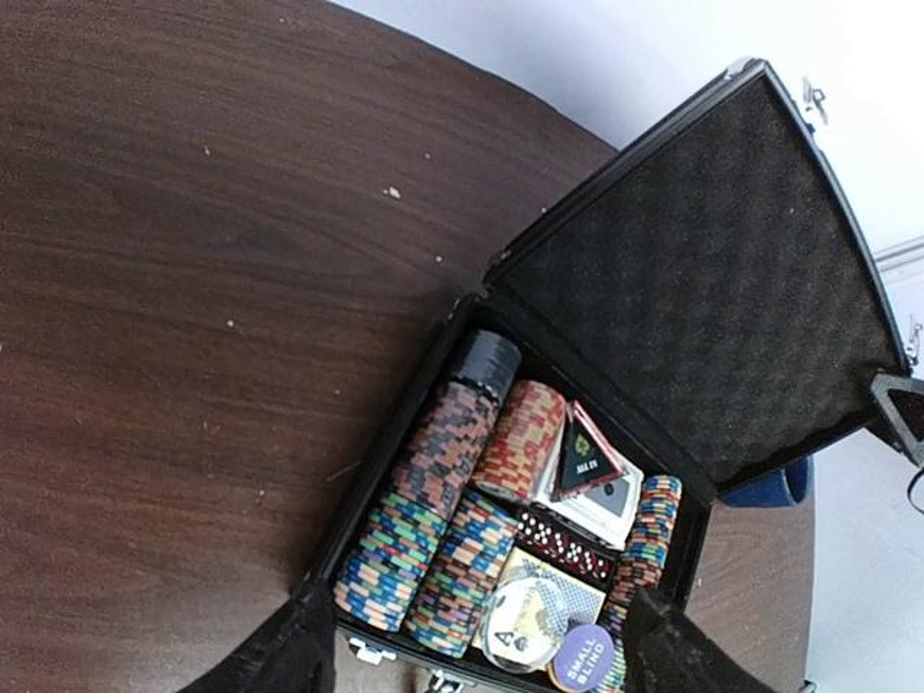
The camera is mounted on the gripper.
> Counting everything to the gripper's left as seen by the camera, is the briefcase seen at (698, 296) one of the things counted?
No
> If fog creeps into the image from the bottom edge, which of the dark blue cup seen at (784, 487) or the silver latch seen at (364, 650) is swallowed first?
The silver latch
> Working up from the photo's lower edge, would the briefcase seen at (698, 296) be met sooner than the silver latch seen at (364, 650)?
No
> Stitching this image onto the left end of a panorama, would the briefcase seen at (698, 296) sit nearer the stitch line than the far edge?
Yes
> In a top-to-bottom list of what's in the photo, would the briefcase seen at (698, 296) be placed ahead of the dark blue cup seen at (784, 487)?
Yes
> Camera's view: is rightward or leftward the way to push the dark blue cup seen at (784, 487) so it ends up touching the silver latch seen at (364, 650)?
Leftward
